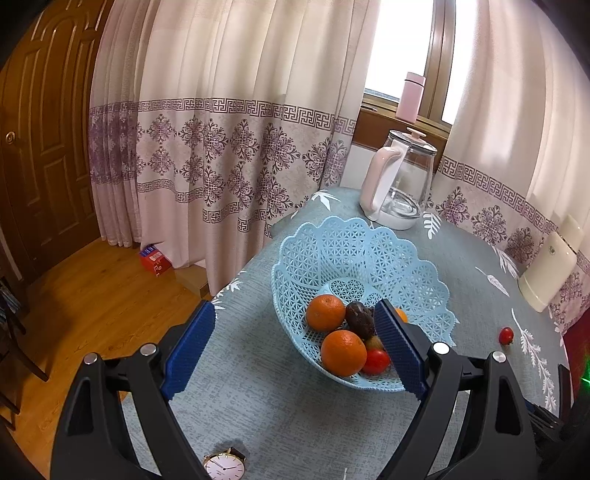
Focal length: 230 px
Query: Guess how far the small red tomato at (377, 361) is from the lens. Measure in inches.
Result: around 6.8 inches
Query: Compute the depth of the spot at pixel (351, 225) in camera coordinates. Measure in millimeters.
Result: around 297 millimeters
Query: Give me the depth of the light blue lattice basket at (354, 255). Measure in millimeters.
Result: around 304 millimeters
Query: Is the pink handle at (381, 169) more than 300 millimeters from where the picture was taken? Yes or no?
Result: yes
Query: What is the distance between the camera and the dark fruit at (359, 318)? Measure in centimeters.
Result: around 20.6 centimeters
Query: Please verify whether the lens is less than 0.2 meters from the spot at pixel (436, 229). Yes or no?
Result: no
